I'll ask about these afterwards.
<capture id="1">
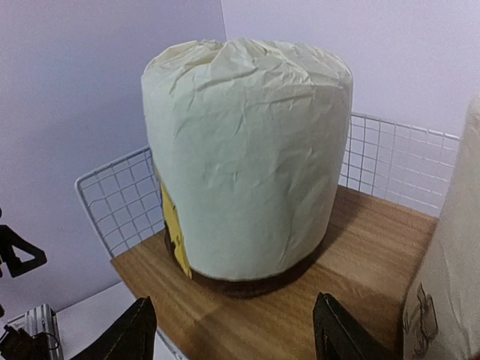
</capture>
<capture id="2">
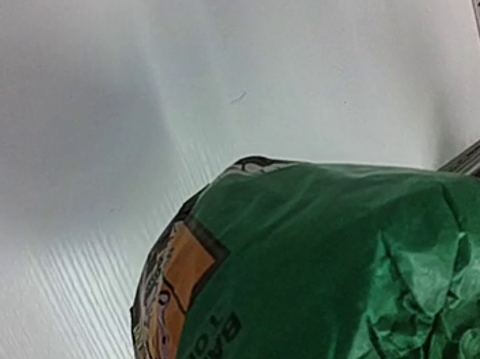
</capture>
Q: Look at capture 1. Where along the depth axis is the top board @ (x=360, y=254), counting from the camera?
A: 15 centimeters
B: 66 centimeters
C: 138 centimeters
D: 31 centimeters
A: A
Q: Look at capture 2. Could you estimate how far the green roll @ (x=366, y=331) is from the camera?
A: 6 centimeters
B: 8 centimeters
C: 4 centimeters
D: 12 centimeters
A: A
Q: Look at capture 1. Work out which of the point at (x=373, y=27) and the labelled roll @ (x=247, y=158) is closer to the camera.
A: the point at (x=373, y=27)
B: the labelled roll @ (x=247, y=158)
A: B
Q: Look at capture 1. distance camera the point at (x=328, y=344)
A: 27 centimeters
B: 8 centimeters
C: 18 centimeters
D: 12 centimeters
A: B
